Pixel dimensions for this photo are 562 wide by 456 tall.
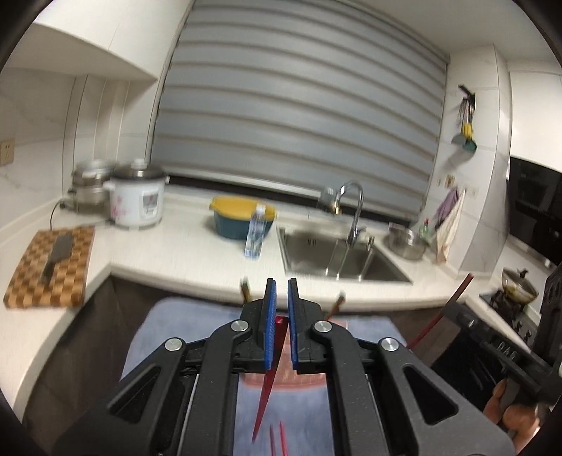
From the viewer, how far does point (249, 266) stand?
2.233 ft

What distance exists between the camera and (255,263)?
27.71 inches

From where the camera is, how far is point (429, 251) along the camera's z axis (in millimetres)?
1107

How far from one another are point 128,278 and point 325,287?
0.612m

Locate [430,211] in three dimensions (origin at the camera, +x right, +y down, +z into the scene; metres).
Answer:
(0.960, -0.106, 1.156)

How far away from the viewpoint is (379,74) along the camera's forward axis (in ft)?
2.947

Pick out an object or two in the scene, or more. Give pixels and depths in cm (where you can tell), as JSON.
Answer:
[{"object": "water bottle", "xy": [256, 233]}, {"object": "blue-yellow bowl", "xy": [242, 221], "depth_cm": 76.3}, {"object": "knife", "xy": [52, 263]}, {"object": "pink utensil basket", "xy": [281, 377], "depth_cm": 33.4}, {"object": "rice cooker", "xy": [136, 205], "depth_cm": 65.2}, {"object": "pot", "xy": [518, 284]}]

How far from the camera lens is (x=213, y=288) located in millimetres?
544

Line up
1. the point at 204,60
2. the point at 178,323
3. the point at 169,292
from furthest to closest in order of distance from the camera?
the point at 204,60 → the point at 169,292 → the point at 178,323

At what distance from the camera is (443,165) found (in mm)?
1050

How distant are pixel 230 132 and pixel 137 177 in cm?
51.5

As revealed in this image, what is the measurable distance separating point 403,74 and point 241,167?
3.709 ft

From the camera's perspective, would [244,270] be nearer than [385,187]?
Yes

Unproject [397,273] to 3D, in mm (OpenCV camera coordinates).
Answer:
(536, 207, 878)

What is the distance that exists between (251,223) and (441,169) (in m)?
1.227

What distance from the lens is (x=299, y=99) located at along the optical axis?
36.80 inches

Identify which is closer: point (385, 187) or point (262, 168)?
point (262, 168)

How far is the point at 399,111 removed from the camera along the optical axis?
98.7 centimetres
